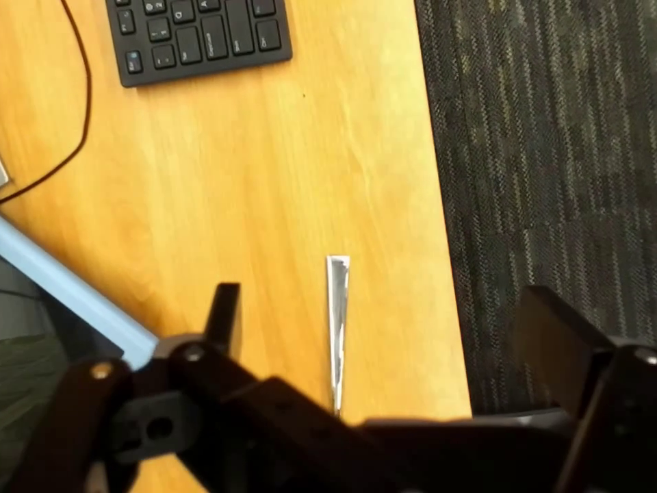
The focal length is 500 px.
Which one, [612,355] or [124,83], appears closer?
[612,355]

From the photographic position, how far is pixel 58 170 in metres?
0.384

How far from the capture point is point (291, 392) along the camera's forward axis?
3.64 inches

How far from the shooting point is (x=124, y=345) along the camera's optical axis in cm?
34.8

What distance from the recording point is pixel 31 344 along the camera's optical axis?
0.352 metres

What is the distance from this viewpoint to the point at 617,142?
1.110 meters

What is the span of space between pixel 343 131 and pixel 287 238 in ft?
0.304

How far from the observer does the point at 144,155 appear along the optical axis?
0.384 metres

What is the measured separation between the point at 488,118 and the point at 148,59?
0.923m

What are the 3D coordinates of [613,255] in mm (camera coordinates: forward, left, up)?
(1135, -610, -20)

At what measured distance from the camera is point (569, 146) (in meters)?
1.117

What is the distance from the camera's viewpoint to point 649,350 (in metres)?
0.122

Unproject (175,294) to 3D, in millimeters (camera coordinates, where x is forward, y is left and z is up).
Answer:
(394, 123, -38)

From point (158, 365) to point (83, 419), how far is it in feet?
0.083

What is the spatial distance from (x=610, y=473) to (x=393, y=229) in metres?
0.317

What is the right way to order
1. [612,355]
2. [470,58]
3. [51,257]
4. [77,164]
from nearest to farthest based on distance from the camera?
1. [612,355]
2. [51,257]
3. [77,164]
4. [470,58]

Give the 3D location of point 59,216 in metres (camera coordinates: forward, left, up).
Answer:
(0.387, 0.216, 0.025)

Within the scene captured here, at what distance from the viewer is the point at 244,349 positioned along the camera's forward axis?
0.399 metres

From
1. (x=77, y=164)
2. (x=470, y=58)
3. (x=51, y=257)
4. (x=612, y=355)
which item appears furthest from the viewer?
(x=470, y=58)

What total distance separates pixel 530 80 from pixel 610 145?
0.216m

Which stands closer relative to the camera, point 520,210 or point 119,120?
point 119,120

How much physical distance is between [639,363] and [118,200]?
1.191 feet

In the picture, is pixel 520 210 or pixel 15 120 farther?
pixel 520 210
